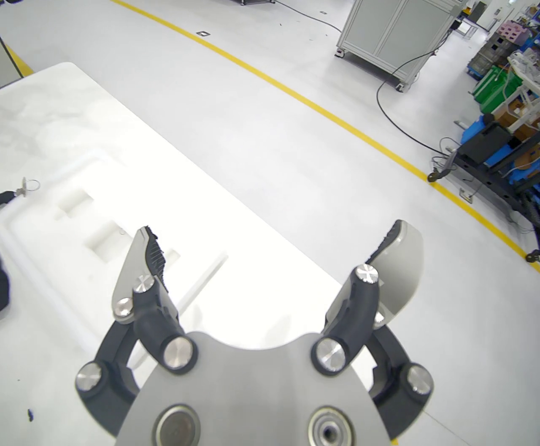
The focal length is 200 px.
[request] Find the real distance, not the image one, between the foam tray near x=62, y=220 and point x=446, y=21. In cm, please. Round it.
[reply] 295 cm
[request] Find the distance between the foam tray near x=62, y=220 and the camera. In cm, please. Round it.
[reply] 29 cm
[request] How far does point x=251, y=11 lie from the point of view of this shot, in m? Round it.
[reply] 2.46 m
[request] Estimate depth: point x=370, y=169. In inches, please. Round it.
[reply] 55 in
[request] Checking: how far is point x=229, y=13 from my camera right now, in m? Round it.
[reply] 2.29 m
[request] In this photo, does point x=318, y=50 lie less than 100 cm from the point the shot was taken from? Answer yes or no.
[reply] no
